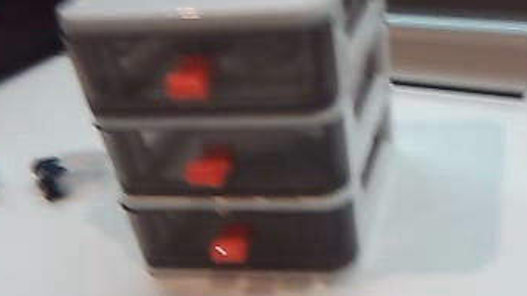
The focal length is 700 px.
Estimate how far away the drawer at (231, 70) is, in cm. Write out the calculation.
Real span ≈ 12.5 cm
Opposite edges: (79, 78), (333, 66)
Span in pixels = √((333 - 79)² + (78 - 66)²) = 254 px
Depth = focal length × real span / span in pixels = 700 × 12.5 / 254 = 34.4 cm
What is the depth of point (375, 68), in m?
0.420
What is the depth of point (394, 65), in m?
0.634
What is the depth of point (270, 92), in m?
0.329
